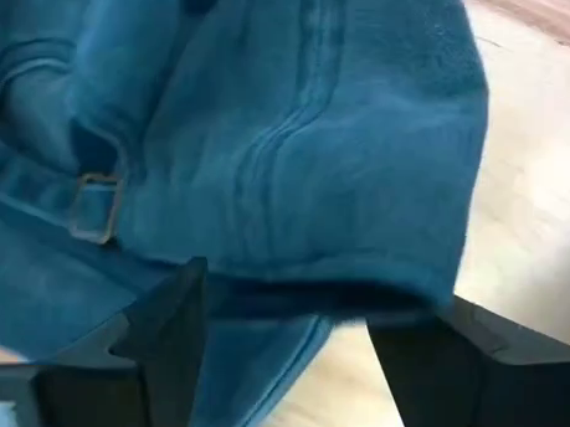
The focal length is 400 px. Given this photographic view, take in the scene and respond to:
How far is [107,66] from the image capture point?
0.11m

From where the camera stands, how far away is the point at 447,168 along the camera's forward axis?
3.16 inches

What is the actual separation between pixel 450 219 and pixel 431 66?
0.04m

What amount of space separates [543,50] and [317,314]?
0.09 metres

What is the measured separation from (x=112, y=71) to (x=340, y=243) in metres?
0.08

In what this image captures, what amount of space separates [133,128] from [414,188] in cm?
8.3

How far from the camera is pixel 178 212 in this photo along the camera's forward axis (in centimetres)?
11.3

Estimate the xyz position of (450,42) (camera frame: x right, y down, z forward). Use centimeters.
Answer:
(3.7, -3.9, 9.3)

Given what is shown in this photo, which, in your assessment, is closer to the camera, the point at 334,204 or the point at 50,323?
the point at 334,204

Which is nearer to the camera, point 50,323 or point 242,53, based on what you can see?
point 242,53

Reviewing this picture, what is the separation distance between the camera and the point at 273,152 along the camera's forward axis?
9.4 cm

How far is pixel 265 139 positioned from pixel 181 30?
44mm

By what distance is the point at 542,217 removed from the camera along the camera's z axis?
125 millimetres

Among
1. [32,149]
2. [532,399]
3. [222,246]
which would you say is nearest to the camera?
[532,399]

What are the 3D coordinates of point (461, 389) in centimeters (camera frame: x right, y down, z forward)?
(2.8, 2.9, 6.8)

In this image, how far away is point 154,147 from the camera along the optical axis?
119mm

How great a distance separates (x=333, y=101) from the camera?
98 millimetres

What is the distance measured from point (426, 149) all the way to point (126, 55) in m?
0.08

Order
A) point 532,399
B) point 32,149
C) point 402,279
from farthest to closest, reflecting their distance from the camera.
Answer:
point 32,149 → point 402,279 → point 532,399

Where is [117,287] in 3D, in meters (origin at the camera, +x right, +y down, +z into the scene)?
(-0.058, 0.026, 0.135)

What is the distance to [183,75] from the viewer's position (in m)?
0.12

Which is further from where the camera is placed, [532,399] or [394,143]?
[394,143]

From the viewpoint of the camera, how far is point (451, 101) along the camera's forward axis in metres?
0.09
